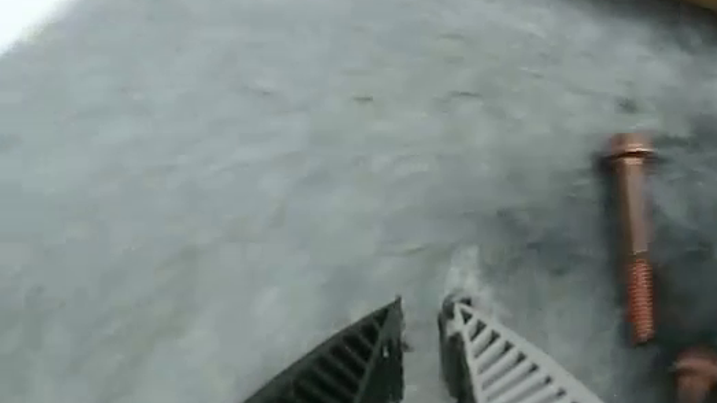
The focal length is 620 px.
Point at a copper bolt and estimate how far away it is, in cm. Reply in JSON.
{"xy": [628, 148], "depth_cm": 22.6}
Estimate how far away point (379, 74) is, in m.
0.280
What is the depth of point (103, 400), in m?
0.253
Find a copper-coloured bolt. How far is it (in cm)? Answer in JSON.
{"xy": [699, 368], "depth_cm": 19.1}
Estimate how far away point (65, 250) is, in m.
0.290
